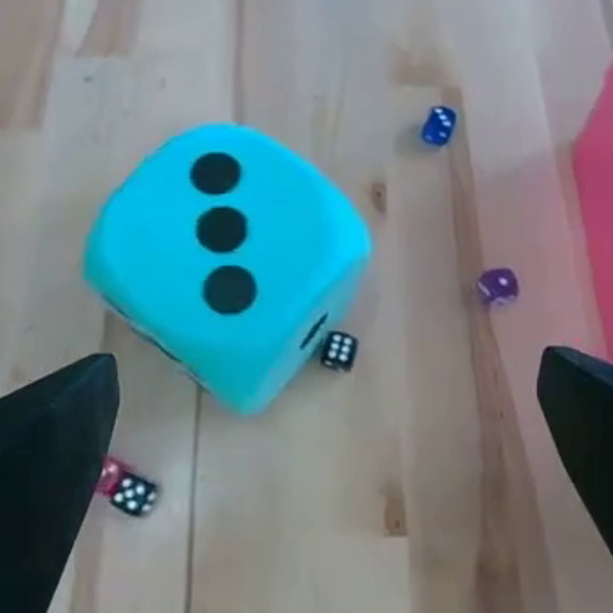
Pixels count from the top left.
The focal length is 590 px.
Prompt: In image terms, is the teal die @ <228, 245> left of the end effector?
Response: yes

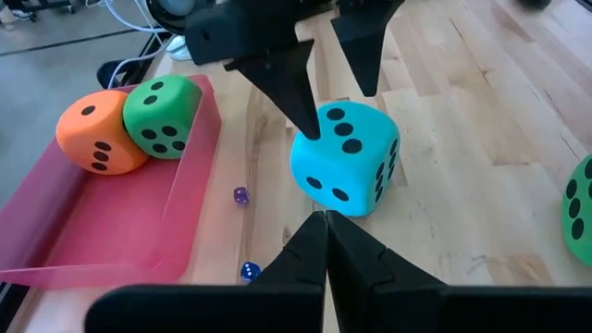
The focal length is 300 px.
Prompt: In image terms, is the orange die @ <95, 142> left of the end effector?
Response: yes

